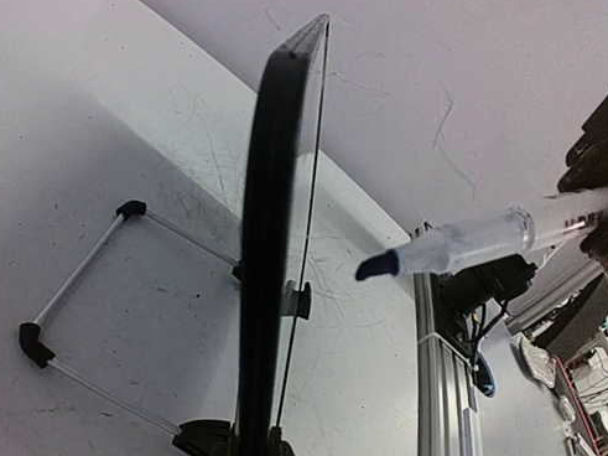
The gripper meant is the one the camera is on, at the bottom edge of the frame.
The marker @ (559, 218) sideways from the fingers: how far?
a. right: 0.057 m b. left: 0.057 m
a
